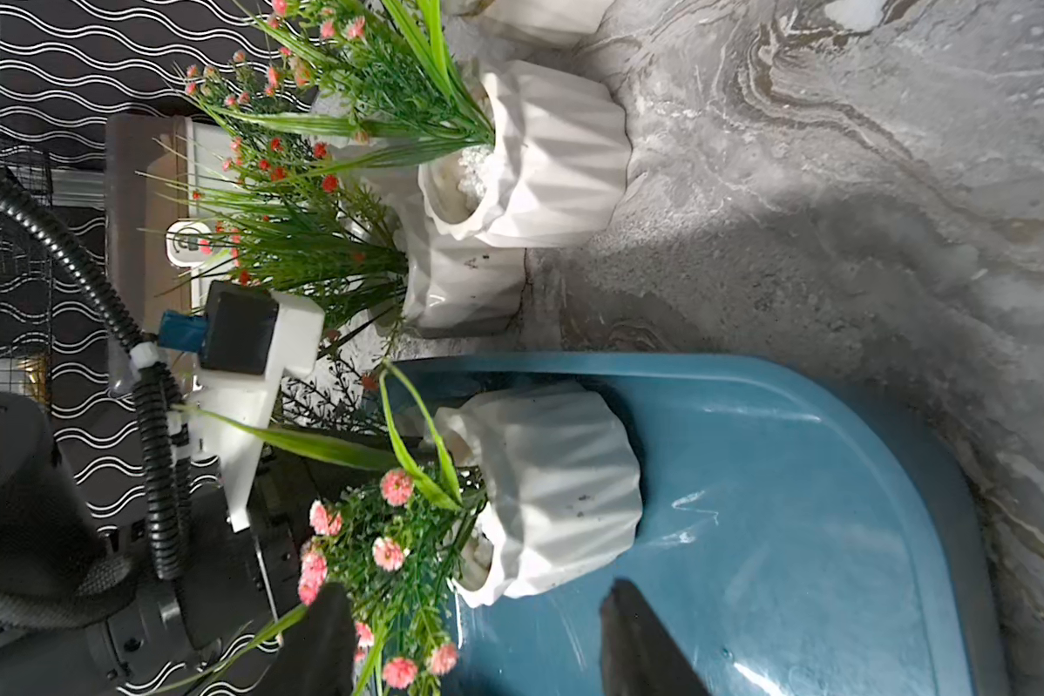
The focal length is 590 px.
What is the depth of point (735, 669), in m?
0.252
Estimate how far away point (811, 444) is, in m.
0.226
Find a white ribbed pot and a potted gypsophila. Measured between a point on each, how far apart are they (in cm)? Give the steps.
White ribbed pot: pixel (547, 445), depth ≈ 26.7 cm
Potted gypsophila: pixel (513, 137), depth ≈ 26.5 cm
Gap across the image ≈ 13.1 cm
Depth gap = 26.7 - 26.5 = 0.2 cm
Straight-line distance = √(gap across the image² + depth gap²) = √(13.1² + 0.2²) = 13.1 cm
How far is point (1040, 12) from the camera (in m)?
0.172
